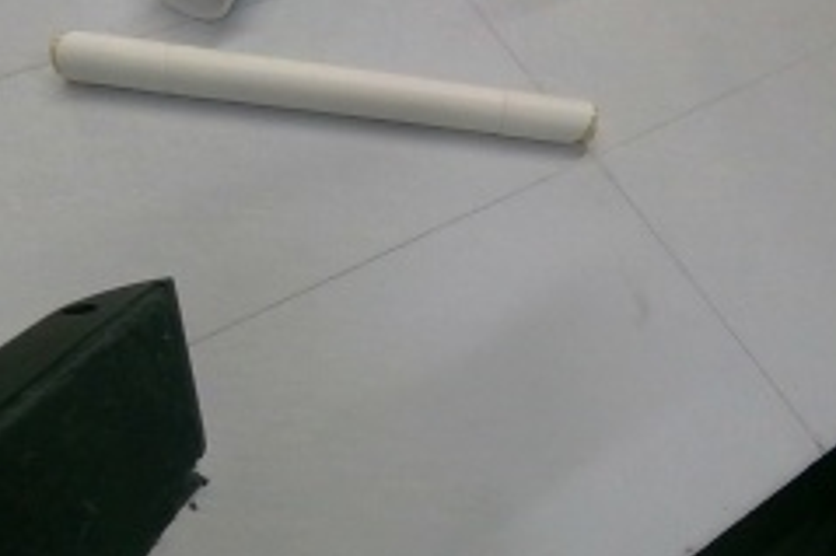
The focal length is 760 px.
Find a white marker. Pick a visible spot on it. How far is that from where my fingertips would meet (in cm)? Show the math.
Where the fingertips would meet: at (544, 348), depth: about 10.8 cm
White marker: at (320, 85), depth: about 20.6 cm
Ahead = object depth - fingertip depth = 20.6 - 10.8 = 9.8 cm
Right of the fingertips: about -5.7 cm
Down from the fingertips: about -7.6 cm
Straight-line distance = sqrt(ahead^2 + right^2 + down^2) = sqrt(9.8^2 + (-5.7)^2 + (-7.6)^2) = 13.6 cm
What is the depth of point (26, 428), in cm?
6.3
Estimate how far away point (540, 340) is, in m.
0.20
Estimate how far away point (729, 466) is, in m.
0.20
